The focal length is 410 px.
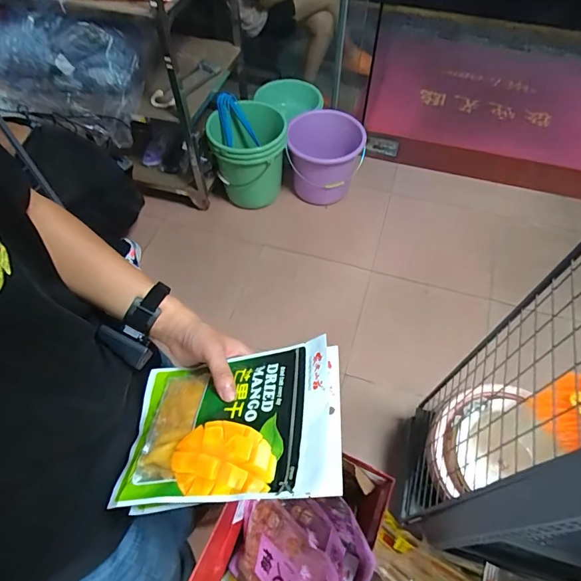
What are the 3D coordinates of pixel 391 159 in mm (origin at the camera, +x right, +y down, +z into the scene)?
(536, -691, 2163)

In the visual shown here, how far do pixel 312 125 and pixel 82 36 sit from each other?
0.897 m

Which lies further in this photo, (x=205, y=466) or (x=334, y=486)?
(x=205, y=466)

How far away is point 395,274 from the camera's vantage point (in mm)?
1811

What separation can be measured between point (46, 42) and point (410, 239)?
1.605 m

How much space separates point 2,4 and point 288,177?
1.175 m

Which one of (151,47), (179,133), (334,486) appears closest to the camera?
(334,486)

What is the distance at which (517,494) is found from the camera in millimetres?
561

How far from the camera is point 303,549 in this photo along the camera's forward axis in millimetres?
591

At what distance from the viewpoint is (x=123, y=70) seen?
147.0 cm

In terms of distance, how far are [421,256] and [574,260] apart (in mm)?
1263

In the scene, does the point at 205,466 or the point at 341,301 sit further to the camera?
the point at 341,301

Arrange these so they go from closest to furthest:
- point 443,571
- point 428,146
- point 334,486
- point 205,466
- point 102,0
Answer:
point 334,486
point 205,466
point 443,571
point 102,0
point 428,146

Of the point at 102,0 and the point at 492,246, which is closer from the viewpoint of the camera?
the point at 102,0

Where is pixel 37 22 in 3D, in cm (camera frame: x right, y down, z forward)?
(-86.1, -91.3, 139.1)

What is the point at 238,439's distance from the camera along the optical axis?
16.57 inches

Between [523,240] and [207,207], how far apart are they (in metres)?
1.433

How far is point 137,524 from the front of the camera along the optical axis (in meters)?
0.554

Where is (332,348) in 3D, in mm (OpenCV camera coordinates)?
(50, 69, 488)

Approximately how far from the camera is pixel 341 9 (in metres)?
2.034

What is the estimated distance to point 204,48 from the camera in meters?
1.740

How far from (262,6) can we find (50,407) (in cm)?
206.3

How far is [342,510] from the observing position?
1.863 ft
